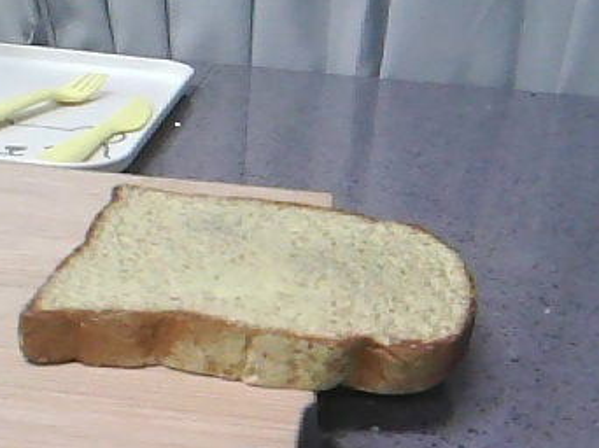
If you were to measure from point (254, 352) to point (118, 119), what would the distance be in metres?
0.328

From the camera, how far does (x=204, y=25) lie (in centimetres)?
75.4

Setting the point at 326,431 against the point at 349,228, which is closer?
the point at 326,431

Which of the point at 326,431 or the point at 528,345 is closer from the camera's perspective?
the point at 326,431

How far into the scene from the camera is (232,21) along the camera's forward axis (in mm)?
751

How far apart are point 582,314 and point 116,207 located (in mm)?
197

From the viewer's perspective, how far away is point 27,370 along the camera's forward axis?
26.0cm

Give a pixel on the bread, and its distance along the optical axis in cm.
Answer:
[261,289], 28.3 cm

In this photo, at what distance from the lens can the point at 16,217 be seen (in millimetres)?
366

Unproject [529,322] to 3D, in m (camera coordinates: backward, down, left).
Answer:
(-0.353, 0.041, -0.094)

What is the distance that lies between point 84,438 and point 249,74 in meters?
0.533

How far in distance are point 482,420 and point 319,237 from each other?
3.58 inches

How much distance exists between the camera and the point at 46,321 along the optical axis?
0.847ft

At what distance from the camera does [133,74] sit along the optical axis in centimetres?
66.8

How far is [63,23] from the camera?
758 mm

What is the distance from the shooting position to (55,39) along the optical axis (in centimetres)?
76.8

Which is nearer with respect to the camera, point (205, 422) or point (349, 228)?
point (205, 422)

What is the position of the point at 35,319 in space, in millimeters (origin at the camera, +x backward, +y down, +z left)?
(-257, 29, 80)
